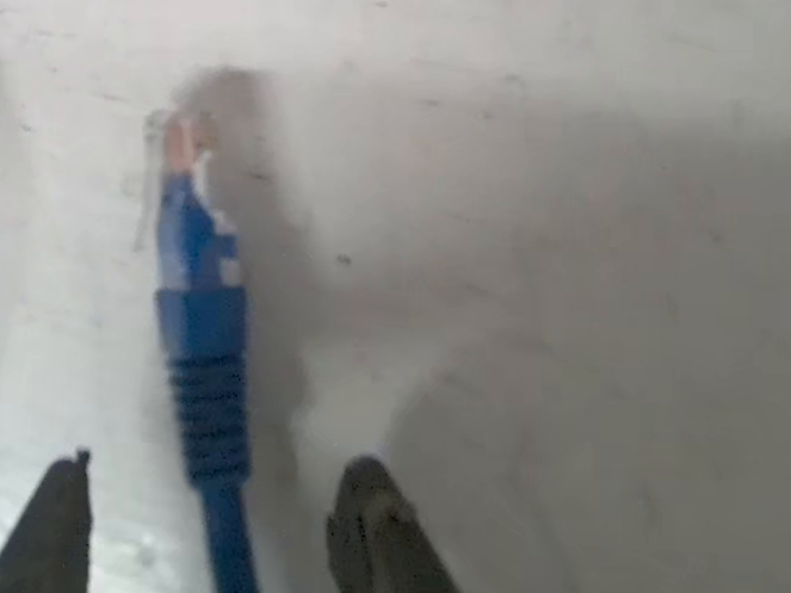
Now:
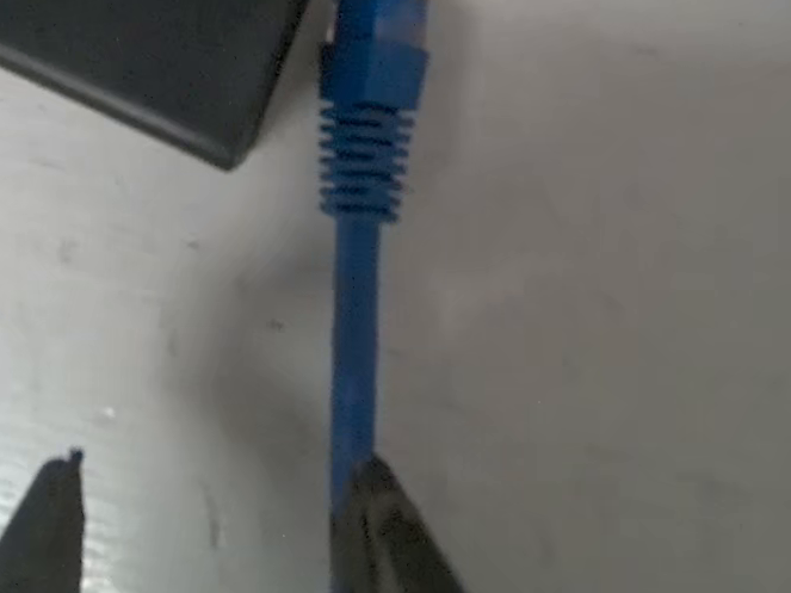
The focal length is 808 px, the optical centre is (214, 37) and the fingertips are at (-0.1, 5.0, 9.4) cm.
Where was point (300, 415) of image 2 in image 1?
[366, 354]
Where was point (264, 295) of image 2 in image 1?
[332, 232]
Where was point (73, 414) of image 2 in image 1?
[132, 352]
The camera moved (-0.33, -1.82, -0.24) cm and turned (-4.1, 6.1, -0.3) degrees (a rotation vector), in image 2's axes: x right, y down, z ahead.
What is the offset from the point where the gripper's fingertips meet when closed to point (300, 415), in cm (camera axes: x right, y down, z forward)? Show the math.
Same point in image 1: (366, 354)
Lens distortion: small
With the camera's turn undone = (366, 354) rotated by (4.1, -6.1, 0.3) degrees = (274, 286)
Parallax in y = 286 - 415 = -129 px
Pixels from centre = 286 - 37 = 249 px
Depth = (focal length * move down - pixels from centre * move ahead) / parallax = (808 * (-1.82) - 249 * (-0.24)) / (-129) = (-1470.56 - (-59.76)) / (-129) = -1410.8 / (-129) = 10.9 cm
Right of the camera ~ 1.2 cm
Down from the camera ~ 4.8 cm
Offset = (right, down, depth) - fingertips = (1.2, 4.8, 10.9) - (-0.1, 5.0, 9.4) = (1.3, -0.2, 1.5) cm
Between the fingers? maybe
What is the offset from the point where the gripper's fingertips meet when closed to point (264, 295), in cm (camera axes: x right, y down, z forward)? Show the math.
Same point in image 1: (332, 232)
Lens distortion: small
With the camera's turn undone = (332, 232) rotated by (4.1, -6.1, 0.3) degrees = (243, 171)
Parallax in y = 171 - 295 = -124 px
Pixels from centre = 171 - 37 = 134 px
Depth = (focal length * move down - pixels from centre * move ahead) / parallax = (808 * (-1.82) - 134 * (-0.24)) / (-124) = (-1470.56 - (-32.16)) / (-124) = -1438.4 / (-124) = 11.6 cm
Right of the camera ~ 0.7 cm
Down from the camera ~ 3.5 cm
Offset = (right, down, depth) - fingertips = (0.7, 3.5, 11.6) - (-0.1, 5.0, 9.4) = (0.8, -1.5, 2.2) cm
Between the fingers? no
